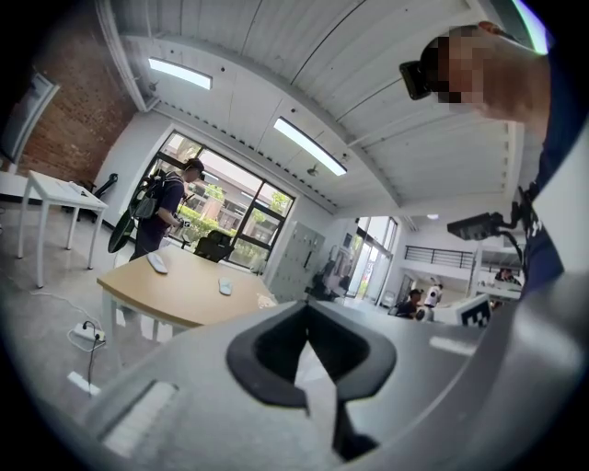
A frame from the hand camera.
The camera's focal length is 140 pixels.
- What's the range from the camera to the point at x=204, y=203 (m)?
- Its depth is about 2.634 meters.
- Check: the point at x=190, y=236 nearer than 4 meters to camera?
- Yes
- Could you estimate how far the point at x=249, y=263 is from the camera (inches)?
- It's about 126.2 inches away.
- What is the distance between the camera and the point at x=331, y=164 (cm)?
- The depth is 174.1 centimeters.
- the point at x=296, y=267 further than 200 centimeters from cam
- Yes
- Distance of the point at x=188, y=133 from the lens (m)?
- Roughly 2.070 meters.
